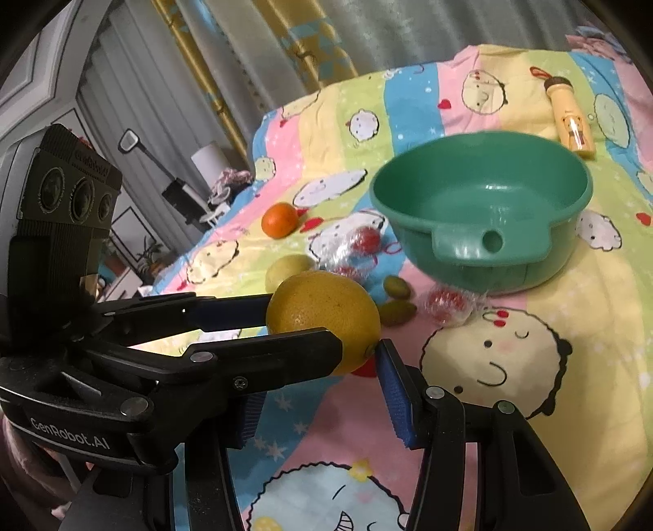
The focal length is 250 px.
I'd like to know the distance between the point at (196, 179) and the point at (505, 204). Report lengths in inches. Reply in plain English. The point at (196, 179) and the point at (505, 204) sit about 67.3 in from each other.
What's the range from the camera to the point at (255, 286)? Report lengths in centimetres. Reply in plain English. From the viewpoint of this photo, the point at (255, 286) is 33.0 cm away.
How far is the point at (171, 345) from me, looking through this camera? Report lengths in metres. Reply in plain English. The point at (171, 345) lies at roughly 0.320 m from the camera.
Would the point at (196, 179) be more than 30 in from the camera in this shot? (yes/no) yes
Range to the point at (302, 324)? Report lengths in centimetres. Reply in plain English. Seen from the camera, the point at (302, 324) lies at a depth of 10.5 cm.
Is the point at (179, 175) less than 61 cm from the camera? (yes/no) no
